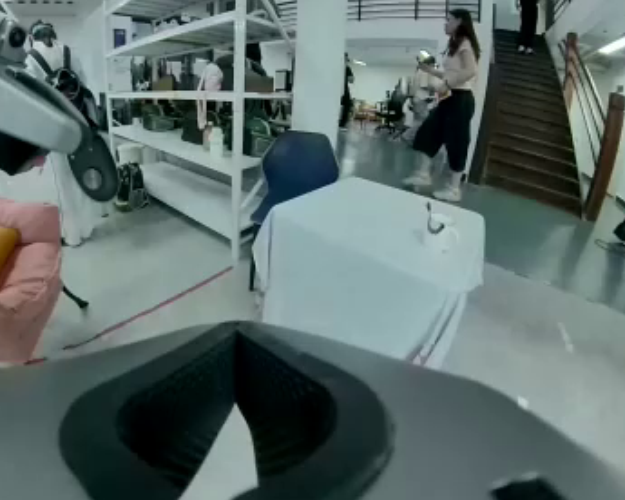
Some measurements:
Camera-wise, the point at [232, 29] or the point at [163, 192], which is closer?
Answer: the point at [232, 29]
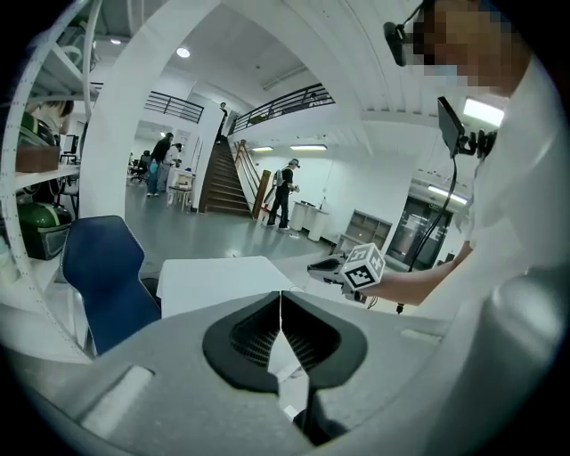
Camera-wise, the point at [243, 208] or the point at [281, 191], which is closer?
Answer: the point at [281, 191]
